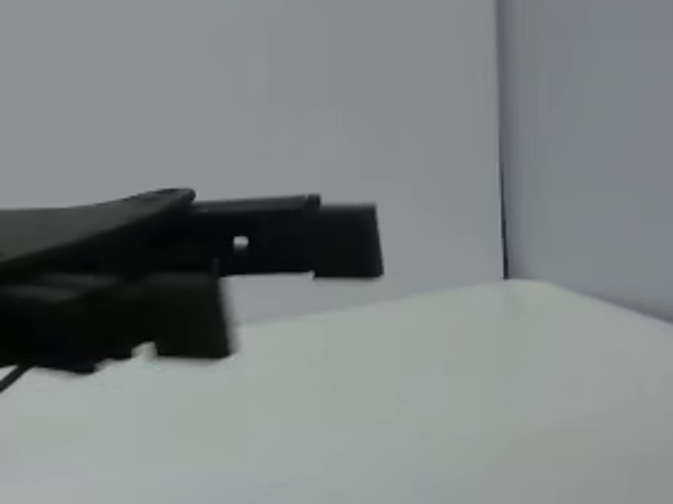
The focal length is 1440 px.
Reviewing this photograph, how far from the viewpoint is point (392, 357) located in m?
0.832

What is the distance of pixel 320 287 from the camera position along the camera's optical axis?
945 mm

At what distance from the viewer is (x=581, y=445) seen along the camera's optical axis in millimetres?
673

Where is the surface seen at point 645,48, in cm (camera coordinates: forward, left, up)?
(85.2, -17.8, 11.7)

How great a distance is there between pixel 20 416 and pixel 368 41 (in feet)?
1.095

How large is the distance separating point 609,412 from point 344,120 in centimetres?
29.5

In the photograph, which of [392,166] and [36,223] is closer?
[36,223]

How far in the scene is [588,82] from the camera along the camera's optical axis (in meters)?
0.903

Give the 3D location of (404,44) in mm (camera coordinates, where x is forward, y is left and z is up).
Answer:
(938, -44, 134)

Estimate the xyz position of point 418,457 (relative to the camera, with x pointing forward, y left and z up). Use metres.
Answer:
(0.670, -0.038, -0.095)

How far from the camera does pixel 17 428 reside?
740 mm

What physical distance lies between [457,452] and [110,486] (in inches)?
6.33

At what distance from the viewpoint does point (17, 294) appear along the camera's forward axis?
1.263 feet

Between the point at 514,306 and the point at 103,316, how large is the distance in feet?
1.893

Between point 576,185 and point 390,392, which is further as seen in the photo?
point 576,185

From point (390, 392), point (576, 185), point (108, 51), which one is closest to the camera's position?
point (390, 392)

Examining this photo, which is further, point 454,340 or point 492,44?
point 492,44

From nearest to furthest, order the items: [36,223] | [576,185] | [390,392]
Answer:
[36,223]
[390,392]
[576,185]

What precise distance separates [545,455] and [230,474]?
0.144m

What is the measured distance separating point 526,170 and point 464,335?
162 mm

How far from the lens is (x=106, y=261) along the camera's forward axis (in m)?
0.420

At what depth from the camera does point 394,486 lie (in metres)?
0.634

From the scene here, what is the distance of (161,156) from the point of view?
87.6 centimetres
